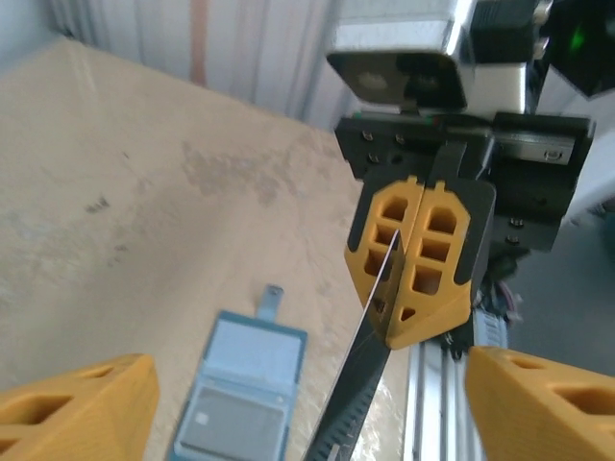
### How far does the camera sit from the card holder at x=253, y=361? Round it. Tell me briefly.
It's about 40 centimeters away.

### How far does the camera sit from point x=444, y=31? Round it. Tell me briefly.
It's about 10 centimeters away.

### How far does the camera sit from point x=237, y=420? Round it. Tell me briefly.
It's about 36 centimeters away.

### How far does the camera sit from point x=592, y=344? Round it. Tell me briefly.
It's about 53 centimeters away.

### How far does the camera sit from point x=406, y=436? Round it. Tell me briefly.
It's about 40 centimeters away.

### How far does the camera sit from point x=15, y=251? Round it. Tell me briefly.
It's about 42 centimeters away.

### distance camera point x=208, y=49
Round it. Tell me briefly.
It's about 70 centimeters away.

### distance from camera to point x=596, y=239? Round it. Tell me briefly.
It's 68 centimeters away.

